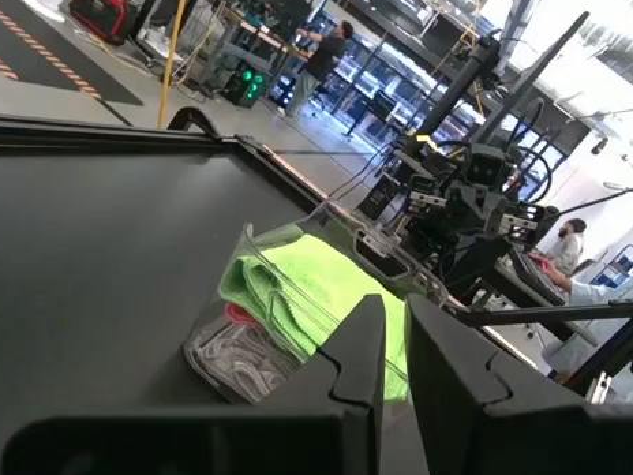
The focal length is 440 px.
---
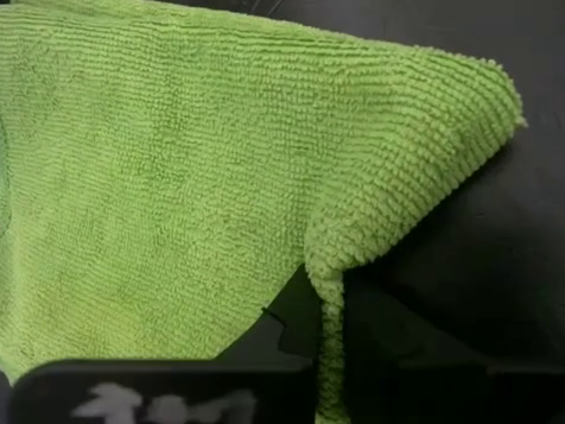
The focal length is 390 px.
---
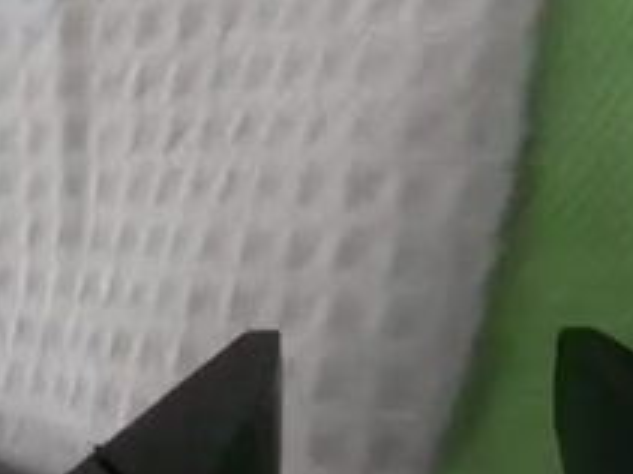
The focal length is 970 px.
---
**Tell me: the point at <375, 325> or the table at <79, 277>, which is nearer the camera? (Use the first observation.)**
Measured from the camera, the closer of the point at <375, 325> and the table at <79, 277> is the point at <375, 325>.

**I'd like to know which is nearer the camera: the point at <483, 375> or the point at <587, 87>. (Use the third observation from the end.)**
Between the point at <483, 375> and the point at <587, 87>, the lens is nearest to the point at <483, 375>.

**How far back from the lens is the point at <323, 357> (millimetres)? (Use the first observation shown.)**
The point at <323, 357> sits 72 mm from the camera.

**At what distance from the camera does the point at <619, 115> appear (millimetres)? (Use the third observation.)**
The estimated depth of the point at <619, 115> from the camera is 112 mm.

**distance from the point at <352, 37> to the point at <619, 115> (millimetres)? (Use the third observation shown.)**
The actual distance between the point at <352, 37> and the point at <619, 115> is close to 34 mm.

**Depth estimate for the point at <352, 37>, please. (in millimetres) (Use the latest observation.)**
The z-distance from the camera to the point at <352, 37> is 120 mm.

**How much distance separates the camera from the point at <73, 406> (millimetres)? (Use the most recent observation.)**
The range from the camera to the point at <73, 406> is 149 mm.

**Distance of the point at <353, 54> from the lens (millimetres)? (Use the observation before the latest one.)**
Judging by eye, the point at <353, 54> is 100 mm from the camera.

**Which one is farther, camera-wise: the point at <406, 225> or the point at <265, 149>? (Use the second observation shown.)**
Ranking the point at <406, 225> and the point at <265, 149> by depth, the farther comes out as the point at <265, 149>.

